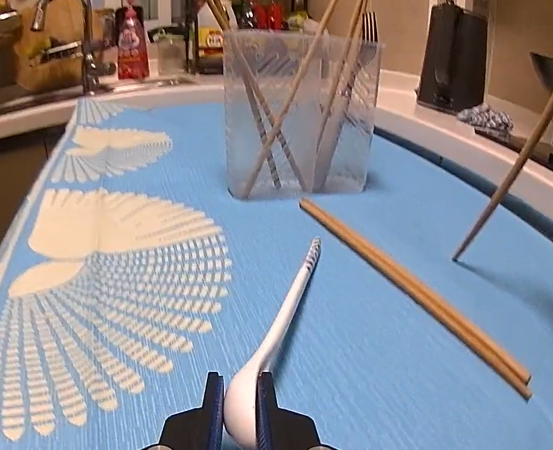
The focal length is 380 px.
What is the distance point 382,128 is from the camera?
24.43 inches

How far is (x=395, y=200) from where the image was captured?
0.368 metres

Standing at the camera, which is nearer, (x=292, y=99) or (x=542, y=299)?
(x=542, y=299)

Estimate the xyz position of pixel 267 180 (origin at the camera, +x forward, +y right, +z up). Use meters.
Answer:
(0.345, -0.008, 0.041)

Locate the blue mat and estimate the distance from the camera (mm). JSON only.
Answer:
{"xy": [393, 411], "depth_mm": 146}

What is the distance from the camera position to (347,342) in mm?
186

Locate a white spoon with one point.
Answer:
(289, 313)

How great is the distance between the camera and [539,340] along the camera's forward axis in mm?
193

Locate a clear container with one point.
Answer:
[302, 112]

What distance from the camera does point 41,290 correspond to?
0.194m

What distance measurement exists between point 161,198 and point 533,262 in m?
0.349

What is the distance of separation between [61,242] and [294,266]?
0.172 meters

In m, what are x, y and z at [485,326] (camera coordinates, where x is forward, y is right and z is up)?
(0.202, 0.132, -0.057)

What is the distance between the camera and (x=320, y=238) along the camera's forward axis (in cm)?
28.5

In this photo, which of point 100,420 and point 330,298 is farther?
point 330,298

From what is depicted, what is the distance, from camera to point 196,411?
0.089 metres

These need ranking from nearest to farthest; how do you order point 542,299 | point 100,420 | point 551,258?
1. point 100,420
2. point 542,299
3. point 551,258

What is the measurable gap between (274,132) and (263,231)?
97 mm

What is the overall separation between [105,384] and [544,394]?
22.9 cm

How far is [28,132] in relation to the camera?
62.8cm
